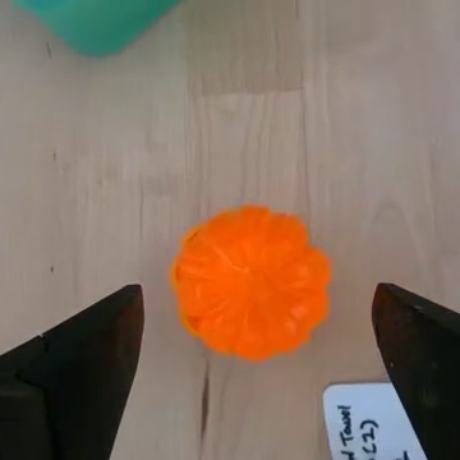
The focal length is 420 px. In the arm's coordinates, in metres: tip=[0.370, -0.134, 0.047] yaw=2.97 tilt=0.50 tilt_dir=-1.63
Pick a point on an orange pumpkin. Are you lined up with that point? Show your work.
Orange pumpkin: at (251, 272)
Going straight down, the gripper lands at: (247, 304)
Error right in the image ≈ 0.001 m
Error up in the image ≈ 0.009 m
Image right, in the arm's axes = (cos(yaw), sin(yaw)) = (cos(2.97), sin(2.97)) = (-0.985, 0.171)
Image up, in the arm's axes = (-sin(yaw), cos(yaw)) = (-0.171, -0.985)
Move = error right × image right + error up × image up = 0.001 × (-0.985, 0.171) + 0.009 × (-0.171, -0.985) = (-0.003, -0.009) m
Target = tip + move = (0.370, -0.134) + (-0.003, -0.009) = (0.367, -0.143) m
Length of the move = √((-0.003)² + (-0.009)²) = 0.009 m
Lined up (within 0.02 m)? 0.009 < 0.02, so yes
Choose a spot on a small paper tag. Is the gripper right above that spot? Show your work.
Small paper tag: at (369, 429)
Going straight down, the gripper lands at: (247, 304)
Error right in the image ≈ 0.040 m
Error up in the image ≈ -0.042 m
Image right, in the arm's axes = (cos(yaw), sin(yaw)) = (cos(2.97), sin(2.97)) = (-0.985, 0.171)
Image up, in the arm's axes = (-sin(yaw), cos(yaw)) = (-0.171, -0.985)
Move = error right × image right + error up × image up = 0.040 × (-0.985, 0.171) + (-0.042) × (-0.171, -0.985) = (-0.032, 0.048) m
Target = tip + move = (0.370, -0.134) + (-0.032, 0.048) = (0.338, -0.086) m
Length of the move = √((-0.032)² + 0.048²) = 0.058 m
Lined up (within 0.02 m)? 0.058 ≥ 0.02, so no
